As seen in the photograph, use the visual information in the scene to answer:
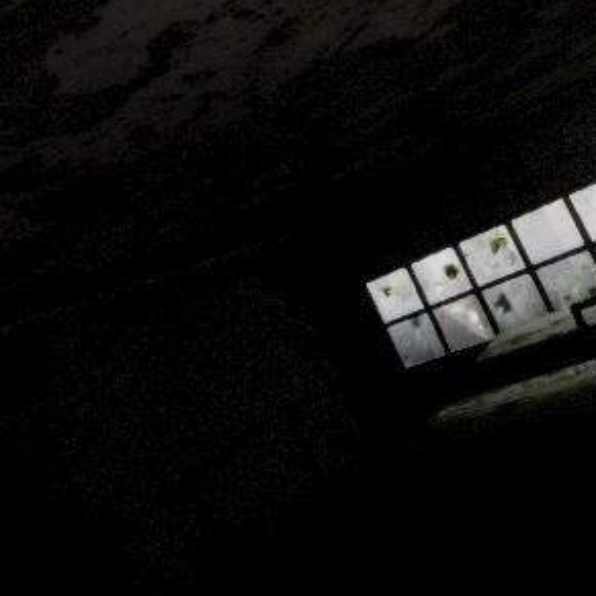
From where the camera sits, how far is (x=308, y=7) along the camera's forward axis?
3.26 meters

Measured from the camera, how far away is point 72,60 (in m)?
2.76

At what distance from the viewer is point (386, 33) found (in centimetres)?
424

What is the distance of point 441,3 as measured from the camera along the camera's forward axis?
4105mm

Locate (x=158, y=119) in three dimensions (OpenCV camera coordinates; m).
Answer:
(-0.87, -1.14, 3.99)

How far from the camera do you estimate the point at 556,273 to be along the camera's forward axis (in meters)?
38.3

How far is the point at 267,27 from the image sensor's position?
10.8 feet

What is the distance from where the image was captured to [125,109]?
11.8ft

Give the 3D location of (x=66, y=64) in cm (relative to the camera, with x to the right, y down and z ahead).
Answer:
(-101, -104, 277)

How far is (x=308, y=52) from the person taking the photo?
394 centimetres

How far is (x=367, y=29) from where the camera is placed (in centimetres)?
400
